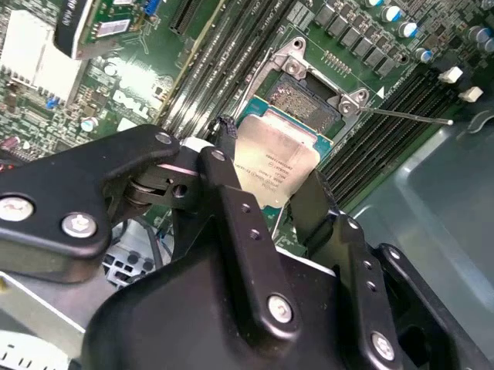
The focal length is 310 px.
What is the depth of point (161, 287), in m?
0.06
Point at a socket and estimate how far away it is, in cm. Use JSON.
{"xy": [306, 99], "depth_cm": 20.9}
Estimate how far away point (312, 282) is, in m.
0.09
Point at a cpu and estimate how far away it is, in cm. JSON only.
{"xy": [276, 164], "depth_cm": 15.3}
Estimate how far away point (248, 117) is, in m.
0.14
